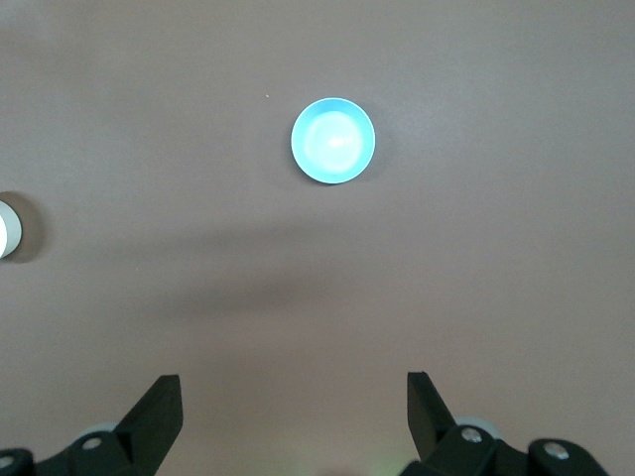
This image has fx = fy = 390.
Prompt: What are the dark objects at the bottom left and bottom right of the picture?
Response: They are the black fingers of the gripper.

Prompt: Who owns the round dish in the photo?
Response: The photo can't tell us who owns the dish.

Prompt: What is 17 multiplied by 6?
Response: 17 multiplied by 6 is 102.

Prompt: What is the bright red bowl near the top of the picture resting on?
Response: The bowl is actually light blue, not red, and it rests on a plain greyish surface.

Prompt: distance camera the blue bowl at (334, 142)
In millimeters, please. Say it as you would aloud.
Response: five hundred eighty-nine millimetres

